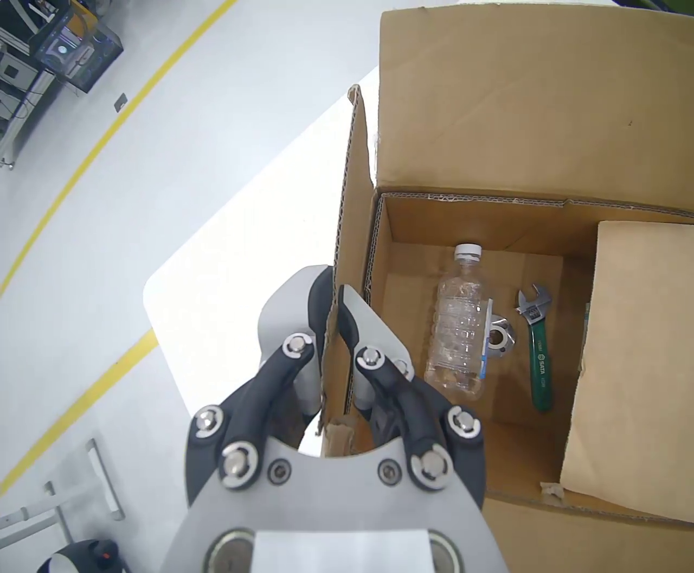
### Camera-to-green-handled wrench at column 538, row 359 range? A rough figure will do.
11 inches

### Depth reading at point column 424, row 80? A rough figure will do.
7 inches

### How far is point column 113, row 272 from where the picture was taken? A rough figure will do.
59 inches

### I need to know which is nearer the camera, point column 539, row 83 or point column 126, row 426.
point column 539, row 83

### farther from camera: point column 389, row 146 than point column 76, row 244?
no

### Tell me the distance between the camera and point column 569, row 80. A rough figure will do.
6 inches

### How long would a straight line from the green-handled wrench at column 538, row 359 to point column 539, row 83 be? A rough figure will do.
10 inches

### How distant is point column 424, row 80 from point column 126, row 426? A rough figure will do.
76 inches

